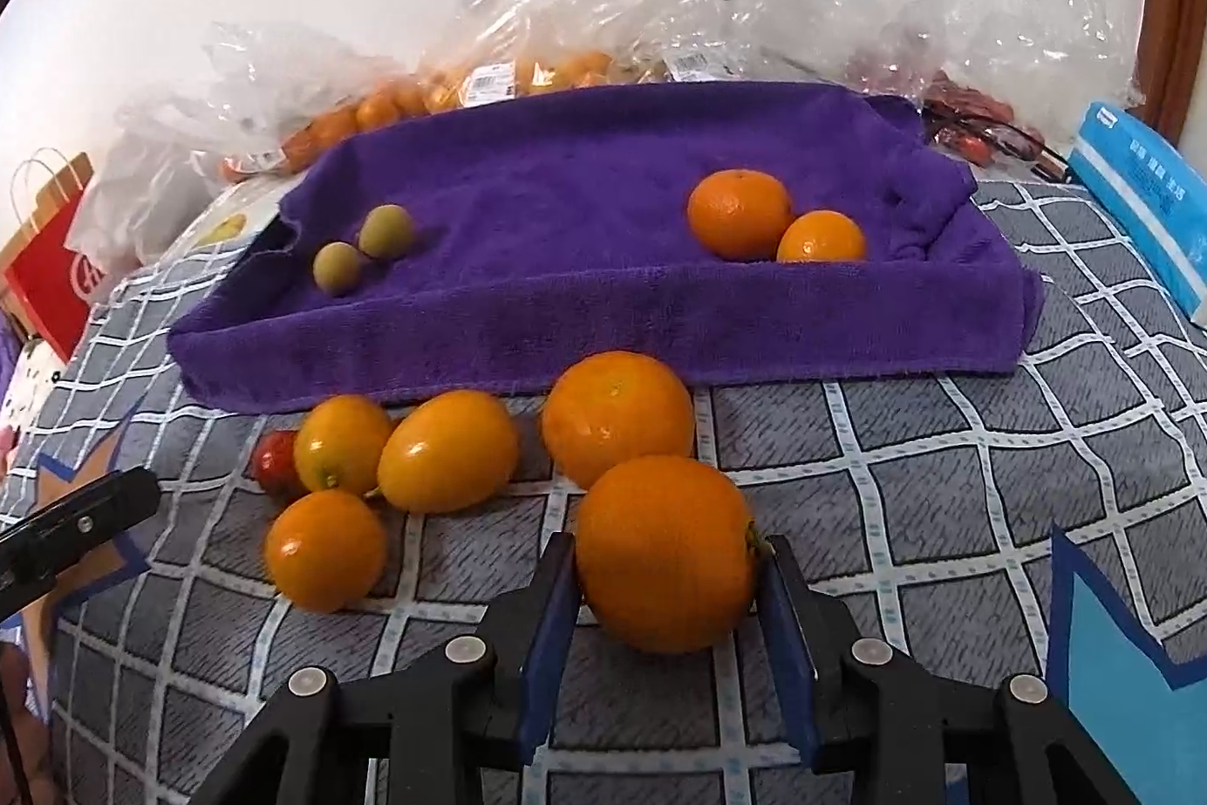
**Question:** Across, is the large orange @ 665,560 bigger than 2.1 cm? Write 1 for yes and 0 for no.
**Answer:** 1

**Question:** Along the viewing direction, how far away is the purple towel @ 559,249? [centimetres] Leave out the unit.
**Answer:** 21.6

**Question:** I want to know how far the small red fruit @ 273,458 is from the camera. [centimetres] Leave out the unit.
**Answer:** 13.6

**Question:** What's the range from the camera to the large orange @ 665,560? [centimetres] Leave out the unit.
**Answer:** 9.4

